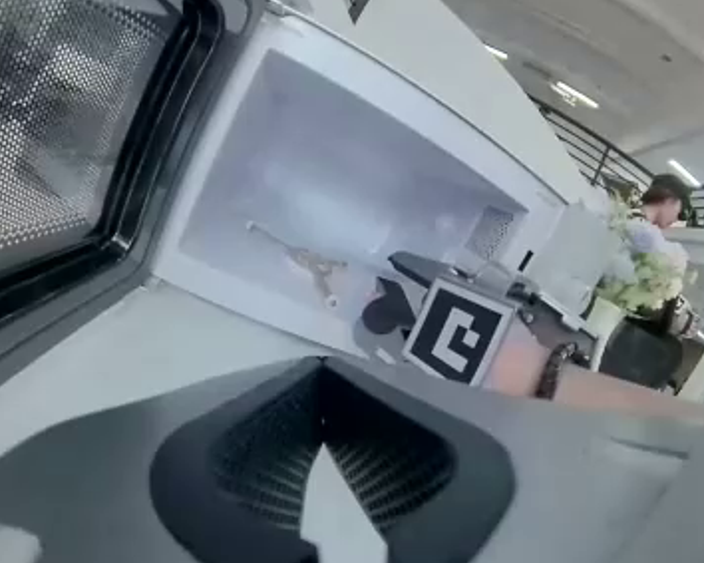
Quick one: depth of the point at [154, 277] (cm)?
23.0
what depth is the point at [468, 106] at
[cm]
281.1
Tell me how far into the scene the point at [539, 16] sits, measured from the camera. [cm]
309.2
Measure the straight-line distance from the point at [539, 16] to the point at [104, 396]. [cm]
584.8
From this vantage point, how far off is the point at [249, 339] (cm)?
27.2
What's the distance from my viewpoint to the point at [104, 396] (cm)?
14.7
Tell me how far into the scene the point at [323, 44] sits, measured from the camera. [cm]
16.9
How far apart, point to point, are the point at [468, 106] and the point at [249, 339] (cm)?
347.5
